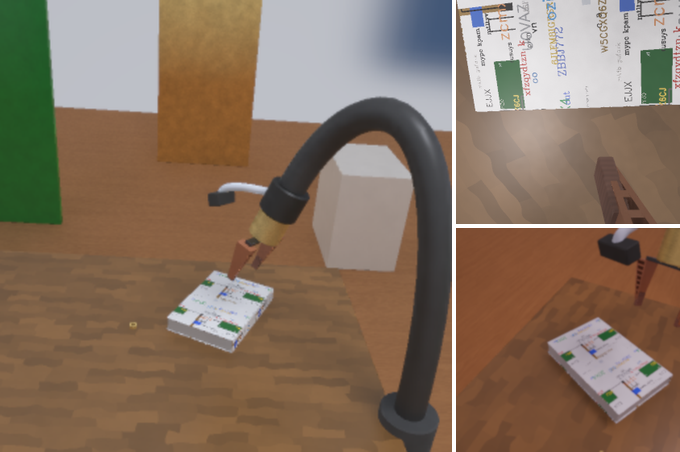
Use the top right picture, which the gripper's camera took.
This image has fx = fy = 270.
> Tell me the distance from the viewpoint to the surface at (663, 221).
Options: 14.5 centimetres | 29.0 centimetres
29.0 centimetres
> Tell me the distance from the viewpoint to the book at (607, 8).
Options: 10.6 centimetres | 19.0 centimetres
19.0 centimetres
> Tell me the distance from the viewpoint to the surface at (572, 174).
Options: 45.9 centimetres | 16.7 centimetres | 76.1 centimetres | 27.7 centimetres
27.7 centimetres
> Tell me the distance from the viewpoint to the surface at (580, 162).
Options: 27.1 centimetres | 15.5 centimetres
27.1 centimetres
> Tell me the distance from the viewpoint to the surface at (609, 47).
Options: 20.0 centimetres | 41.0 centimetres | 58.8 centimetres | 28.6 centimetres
20.0 centimetres
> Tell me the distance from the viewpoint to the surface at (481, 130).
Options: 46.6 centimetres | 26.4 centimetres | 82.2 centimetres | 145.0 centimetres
26.4 centimetres
